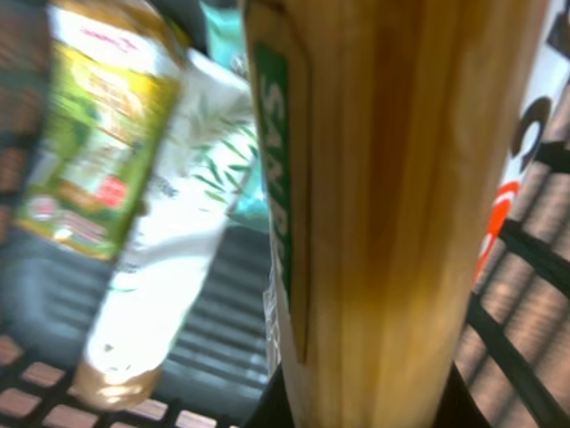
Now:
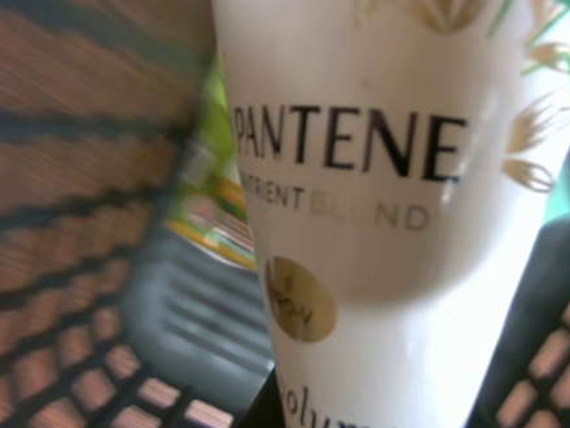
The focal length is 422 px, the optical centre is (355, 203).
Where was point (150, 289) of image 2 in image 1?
[30, 284]
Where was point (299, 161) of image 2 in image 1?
moved
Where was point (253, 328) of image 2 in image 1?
hidden
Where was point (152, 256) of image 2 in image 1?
[20, 253]
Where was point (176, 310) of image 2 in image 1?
[57, 300]
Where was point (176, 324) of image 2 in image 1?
[59, 313]
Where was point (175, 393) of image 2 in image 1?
[61, 374]
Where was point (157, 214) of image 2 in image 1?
[14, 216]
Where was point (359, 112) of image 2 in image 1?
out of view
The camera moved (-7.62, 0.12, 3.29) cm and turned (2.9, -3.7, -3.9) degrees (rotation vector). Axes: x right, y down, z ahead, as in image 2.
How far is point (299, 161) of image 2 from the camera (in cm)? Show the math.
Same point in image 1: it moved, so can't triangulate
Depth by eye ≈ 5.0 cm
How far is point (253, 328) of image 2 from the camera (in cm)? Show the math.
Same point in image 1: hidden, so can't triangulate
Depth by eye ≈ 25.7 cm
